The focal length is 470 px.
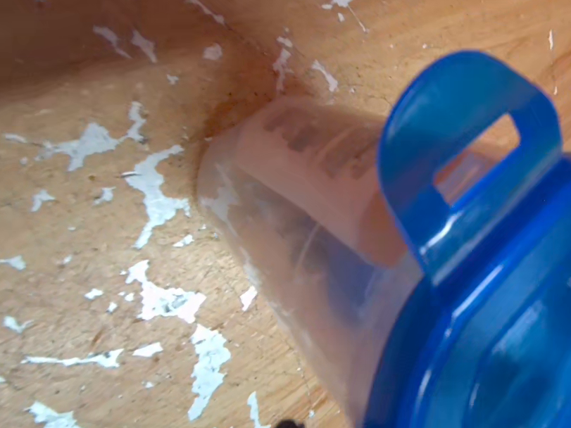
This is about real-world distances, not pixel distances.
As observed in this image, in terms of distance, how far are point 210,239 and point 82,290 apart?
43 mm

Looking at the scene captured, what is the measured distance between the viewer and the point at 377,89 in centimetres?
22.4

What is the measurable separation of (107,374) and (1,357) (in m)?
0.03

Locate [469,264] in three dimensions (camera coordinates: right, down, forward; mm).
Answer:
(32, 9, 79)

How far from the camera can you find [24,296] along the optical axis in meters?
0.19

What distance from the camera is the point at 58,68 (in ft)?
0.58

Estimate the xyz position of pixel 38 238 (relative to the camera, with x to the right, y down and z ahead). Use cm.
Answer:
(-7.3, 0.6, 18.7)

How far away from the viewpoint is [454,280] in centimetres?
7.9

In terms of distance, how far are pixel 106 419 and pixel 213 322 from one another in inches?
1.79

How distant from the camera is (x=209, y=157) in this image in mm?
196

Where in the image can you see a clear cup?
[290, 217]

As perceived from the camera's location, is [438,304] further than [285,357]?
No

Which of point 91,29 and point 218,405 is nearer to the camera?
point 91,29

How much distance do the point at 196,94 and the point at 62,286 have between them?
7.4 centimetres

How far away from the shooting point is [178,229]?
204mm

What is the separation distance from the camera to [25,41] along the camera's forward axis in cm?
17.0

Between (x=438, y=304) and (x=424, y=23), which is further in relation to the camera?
(x=424, y=23)

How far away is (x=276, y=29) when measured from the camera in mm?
198
